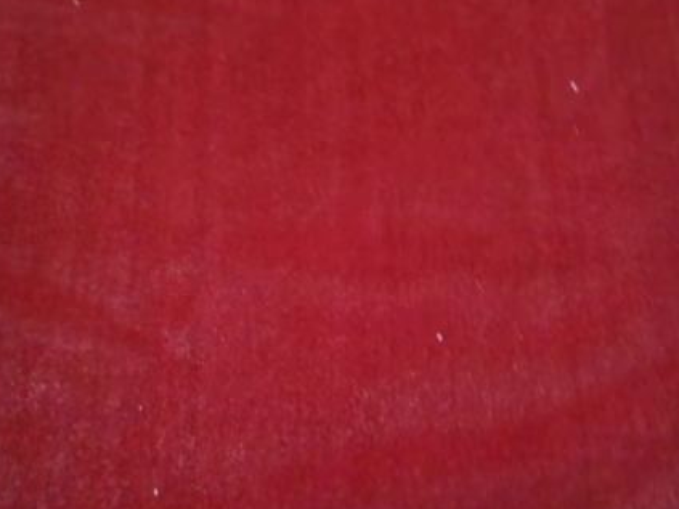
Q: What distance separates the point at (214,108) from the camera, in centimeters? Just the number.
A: 39.2
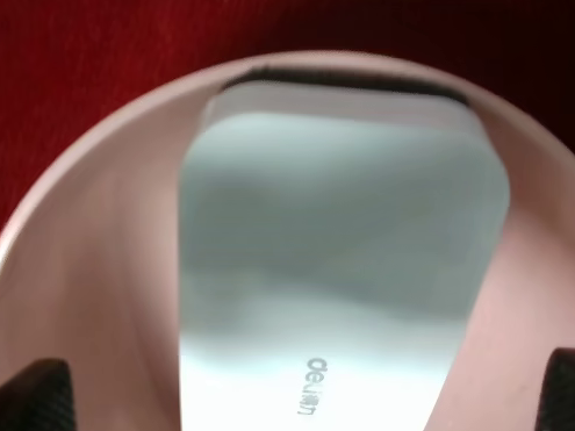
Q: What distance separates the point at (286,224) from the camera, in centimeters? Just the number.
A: 14.5
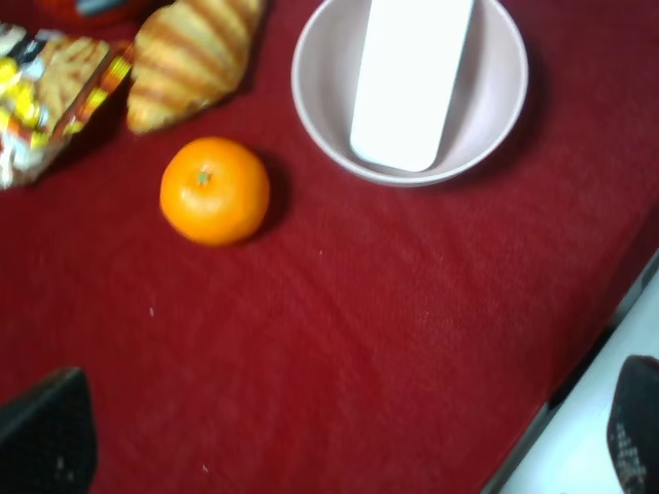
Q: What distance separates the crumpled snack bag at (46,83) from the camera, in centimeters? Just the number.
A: 45.9
